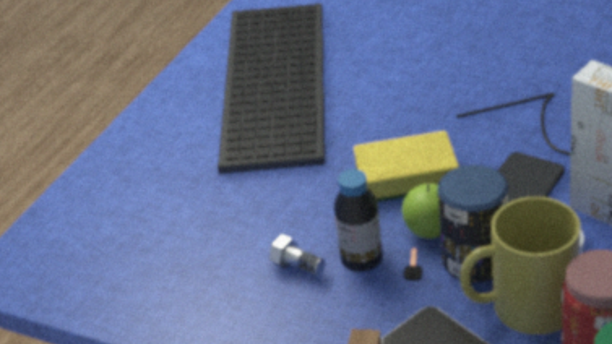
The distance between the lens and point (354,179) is 4.4 ft.
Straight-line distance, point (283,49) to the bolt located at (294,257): 1.4 ft.
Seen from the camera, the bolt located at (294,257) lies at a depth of 4.5 ft.
